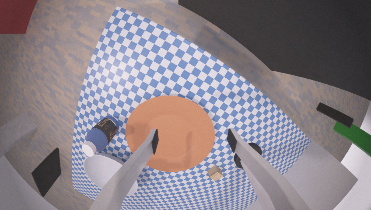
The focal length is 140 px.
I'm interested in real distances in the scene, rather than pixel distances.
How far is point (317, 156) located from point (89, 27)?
1.518m

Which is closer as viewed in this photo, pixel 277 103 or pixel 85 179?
pixel 85 179

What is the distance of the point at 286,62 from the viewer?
60.0 cm

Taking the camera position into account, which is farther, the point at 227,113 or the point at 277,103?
the point at 277,103

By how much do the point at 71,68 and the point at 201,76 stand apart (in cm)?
112.5

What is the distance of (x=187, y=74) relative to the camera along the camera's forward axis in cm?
29.4

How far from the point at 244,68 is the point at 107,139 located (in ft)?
3.065

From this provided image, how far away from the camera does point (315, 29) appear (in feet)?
0.785

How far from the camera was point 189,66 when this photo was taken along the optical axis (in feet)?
0.948

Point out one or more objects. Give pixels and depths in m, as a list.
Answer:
- plate (174, 132): 0.334 m
- bottle (100, 135): 0.242 m
- bowl (104, 170): 0.373 m
- block (215, 173): 0.355 m

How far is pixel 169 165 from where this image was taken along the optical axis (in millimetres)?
360

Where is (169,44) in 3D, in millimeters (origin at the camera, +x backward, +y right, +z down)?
(-272, -35, -129)

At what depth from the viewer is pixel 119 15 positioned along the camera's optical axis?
0.791 feet

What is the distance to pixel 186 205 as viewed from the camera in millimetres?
455

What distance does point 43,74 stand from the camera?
0.801 m

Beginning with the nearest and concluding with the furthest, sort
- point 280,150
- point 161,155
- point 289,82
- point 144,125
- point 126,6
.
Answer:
1. point 144,125
2. point 161,155
3. point 280,150
4. point 126,6
5. point 289,82

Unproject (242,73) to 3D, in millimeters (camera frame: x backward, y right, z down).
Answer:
(-910, 413, -225)

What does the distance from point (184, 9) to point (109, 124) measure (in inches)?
32.92
